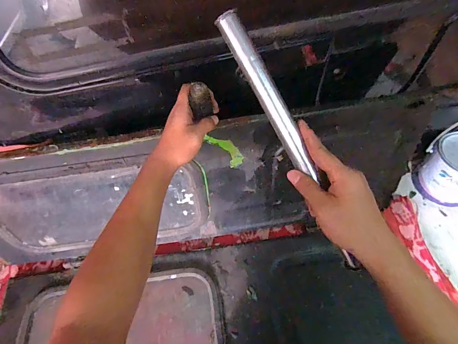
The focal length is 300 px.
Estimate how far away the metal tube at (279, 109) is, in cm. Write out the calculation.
Opposite edges: (226, 12), (321, 187)
Actual size ≈ 23.2 cm
Apparent size = sqrt((321 - 226)^2 + (187 - 12)^2) = 199 px
Depth = focal length * actual size / apparent size = 300 * 23.2 / 199 = 35.0 cm
